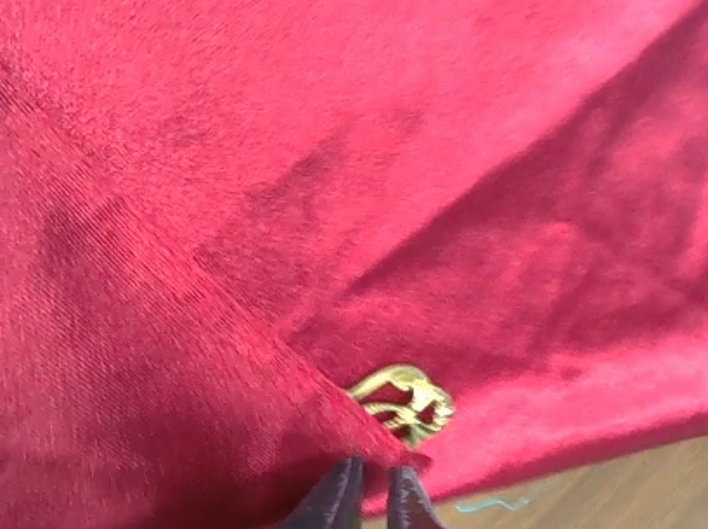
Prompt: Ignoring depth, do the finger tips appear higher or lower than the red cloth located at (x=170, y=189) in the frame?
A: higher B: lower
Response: B

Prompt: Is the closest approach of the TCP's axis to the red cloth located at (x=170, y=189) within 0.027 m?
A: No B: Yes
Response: A

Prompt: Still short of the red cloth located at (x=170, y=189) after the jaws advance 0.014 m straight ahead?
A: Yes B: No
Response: A

